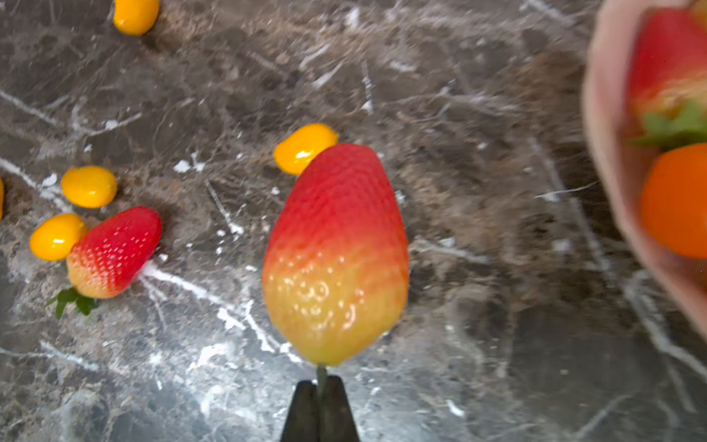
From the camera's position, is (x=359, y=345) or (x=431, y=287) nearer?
(x=359, y=345)

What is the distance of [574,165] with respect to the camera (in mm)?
209

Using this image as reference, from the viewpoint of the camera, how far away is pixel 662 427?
196 millimetres

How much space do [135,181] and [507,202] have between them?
0.241 meters

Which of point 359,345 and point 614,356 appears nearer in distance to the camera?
point 359,345

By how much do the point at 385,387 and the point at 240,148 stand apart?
0.165 metres

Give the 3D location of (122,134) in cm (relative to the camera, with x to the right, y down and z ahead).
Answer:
(-16.5, -5.8, 22.2)

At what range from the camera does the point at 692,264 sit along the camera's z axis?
16.1 cm

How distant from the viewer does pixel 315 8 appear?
22.4 cm

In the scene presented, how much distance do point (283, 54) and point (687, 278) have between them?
23.5 centimetres

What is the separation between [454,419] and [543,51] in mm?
210

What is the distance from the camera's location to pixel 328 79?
21.9cm

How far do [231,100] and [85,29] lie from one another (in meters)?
0.134

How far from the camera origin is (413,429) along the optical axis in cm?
20.0

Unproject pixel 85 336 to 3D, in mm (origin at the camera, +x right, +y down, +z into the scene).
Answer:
(-179, 72, 211)

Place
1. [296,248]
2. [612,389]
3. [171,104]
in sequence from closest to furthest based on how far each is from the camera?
[296,248] < [612,389] < [171,104]

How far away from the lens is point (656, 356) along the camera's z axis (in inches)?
7.83

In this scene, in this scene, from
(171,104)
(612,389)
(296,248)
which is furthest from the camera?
(171,104)

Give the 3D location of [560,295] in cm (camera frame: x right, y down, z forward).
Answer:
(11.4, 3.8, 20.3)

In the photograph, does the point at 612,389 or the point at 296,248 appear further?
the point at 612,389

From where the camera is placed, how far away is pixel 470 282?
20.5 cm

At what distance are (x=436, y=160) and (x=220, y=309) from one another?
0.161 meters

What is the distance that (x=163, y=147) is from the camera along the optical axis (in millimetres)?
220
